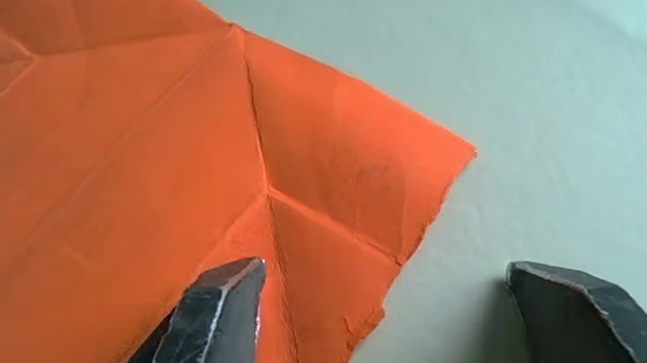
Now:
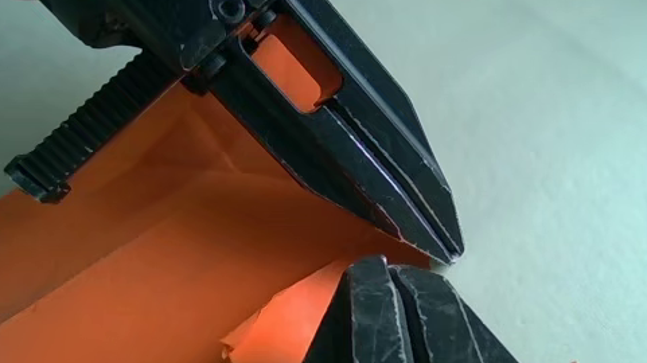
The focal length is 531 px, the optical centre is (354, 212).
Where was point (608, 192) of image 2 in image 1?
[424, 35]
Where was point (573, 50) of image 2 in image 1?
out of view
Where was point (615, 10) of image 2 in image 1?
out of view
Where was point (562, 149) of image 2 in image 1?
[380, 1]
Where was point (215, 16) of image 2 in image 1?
out of view
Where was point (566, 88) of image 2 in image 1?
out of view
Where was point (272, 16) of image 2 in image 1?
out of view
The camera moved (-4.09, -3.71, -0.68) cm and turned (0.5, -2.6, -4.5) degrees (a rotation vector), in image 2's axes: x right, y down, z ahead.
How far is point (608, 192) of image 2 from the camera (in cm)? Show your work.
Same point in image 1: (424, 35)
Lens distortion: small
Corrected for the turn = (424, 35) rotated by (-0.5, 2.6, 4.5) degrees = (462, 46)
Parallax in x = 462 - 608 = -146 px
Pixels from centre = 462 - 354 = 108 px
Depth = (focal length × move right - pixels from centre × move ahead) / parallax = (531 × (-4.09) - 108 × (-0.68)) / (-146) = (-2171.79 - (-73.44)) / (-146) = -2098.35 / (-146) = 14.4 cm
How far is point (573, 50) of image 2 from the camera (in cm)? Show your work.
Same point in image 1: out of view, so can't triangulate
Depth by eye ≈ 16.7 cm
